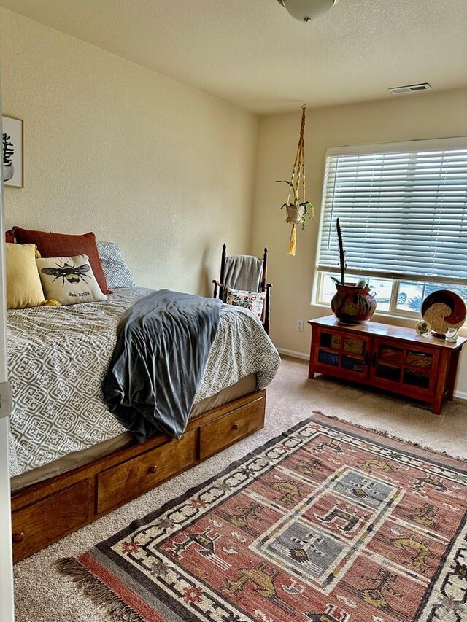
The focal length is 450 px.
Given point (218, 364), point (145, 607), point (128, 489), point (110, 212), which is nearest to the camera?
point (145, 607)

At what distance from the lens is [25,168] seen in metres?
2.92

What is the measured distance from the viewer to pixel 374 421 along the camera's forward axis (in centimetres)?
321

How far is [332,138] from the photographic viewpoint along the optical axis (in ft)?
14.1

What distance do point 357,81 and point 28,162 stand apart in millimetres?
2535

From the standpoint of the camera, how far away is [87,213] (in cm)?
335

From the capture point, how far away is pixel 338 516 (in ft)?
6.76

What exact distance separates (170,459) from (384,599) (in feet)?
3.57

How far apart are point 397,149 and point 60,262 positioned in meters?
3.01

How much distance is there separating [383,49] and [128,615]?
332cm

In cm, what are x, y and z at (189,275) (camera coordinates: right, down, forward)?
(-43, -34, 432)

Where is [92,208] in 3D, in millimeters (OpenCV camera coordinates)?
(-1067, -778, 3377)

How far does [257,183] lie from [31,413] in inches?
152

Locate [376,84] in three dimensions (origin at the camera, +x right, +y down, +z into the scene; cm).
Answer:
(114, -181, 358)

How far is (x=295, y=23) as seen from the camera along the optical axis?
2605 mm

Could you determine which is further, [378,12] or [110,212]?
[110,212]

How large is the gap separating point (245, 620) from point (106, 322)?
51.5 inches

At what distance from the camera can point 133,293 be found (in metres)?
3.01

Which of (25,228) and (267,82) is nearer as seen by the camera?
(25,228)

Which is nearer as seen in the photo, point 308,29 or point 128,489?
point 128,489

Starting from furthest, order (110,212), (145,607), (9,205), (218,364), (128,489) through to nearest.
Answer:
(110,212) > (9,205) > (218,364) > (128,489) > (145,607)

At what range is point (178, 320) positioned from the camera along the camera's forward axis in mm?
2193

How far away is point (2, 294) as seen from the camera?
795 mm
